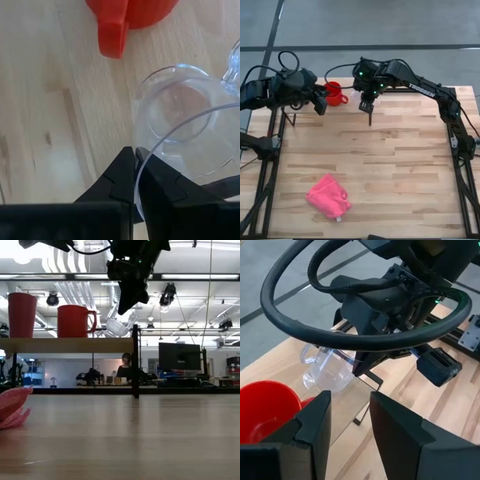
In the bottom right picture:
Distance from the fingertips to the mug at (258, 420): 0.214 meters.
